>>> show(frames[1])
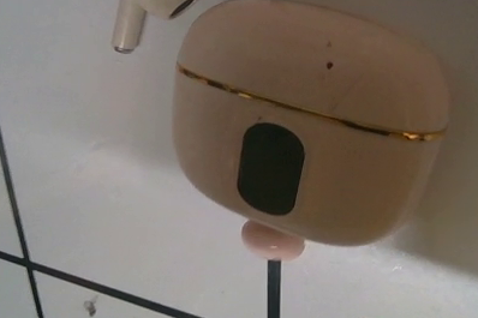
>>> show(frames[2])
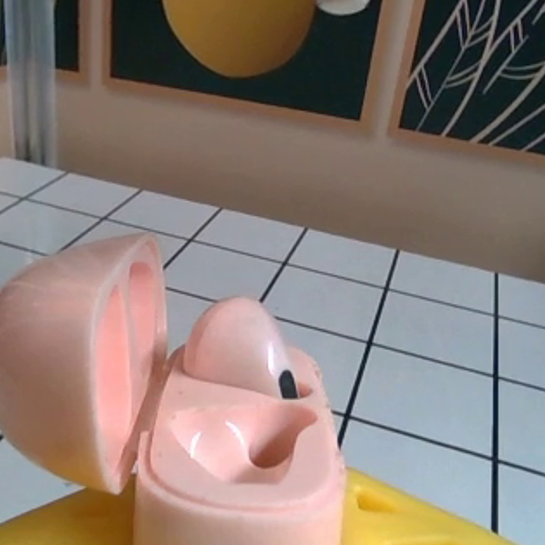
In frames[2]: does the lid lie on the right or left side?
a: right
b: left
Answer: b
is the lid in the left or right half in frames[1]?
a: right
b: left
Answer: a
